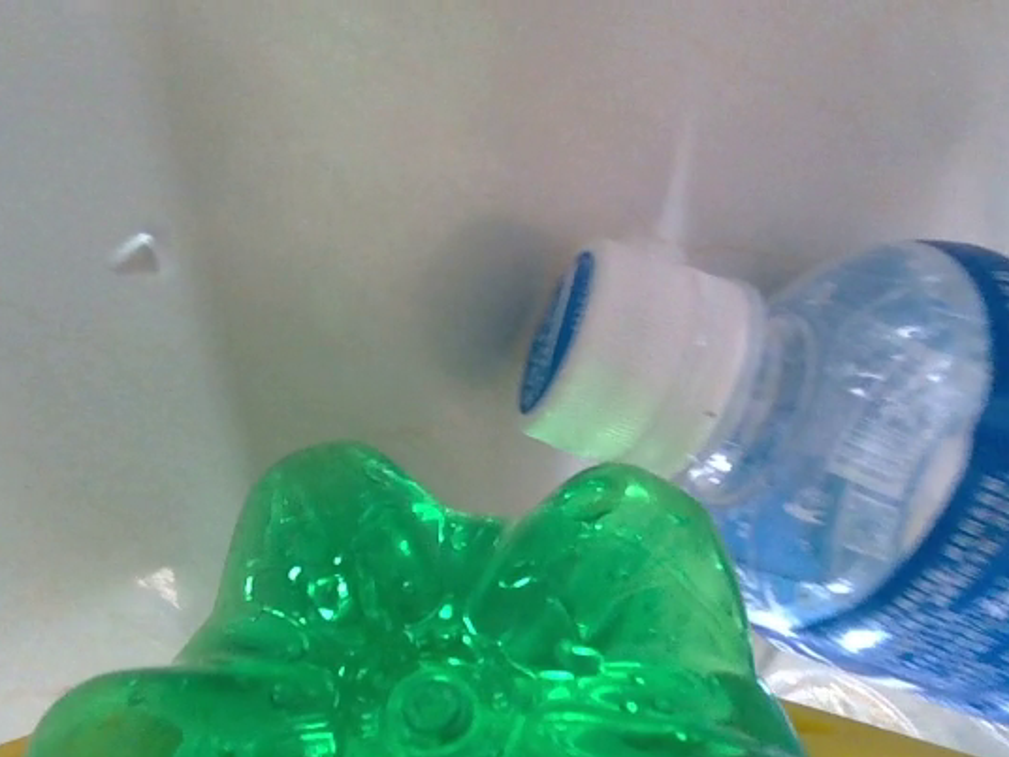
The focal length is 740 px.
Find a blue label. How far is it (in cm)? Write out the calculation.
Location: (561, 321)
Edges: (520, 409), (592, 258)
Apparent size = √((592 − 520)² + (409 − 258)²) = 167 px
True size ≈ 2.3 cm
Distance from the camera = focal length × true size / apparent size = 740 × 2.3 / 167 = 10.2 cm
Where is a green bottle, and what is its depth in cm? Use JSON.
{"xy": [428, 705], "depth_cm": 6.8}
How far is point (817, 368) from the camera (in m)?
0.09
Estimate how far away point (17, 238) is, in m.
0.09
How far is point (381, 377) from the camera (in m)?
0.11
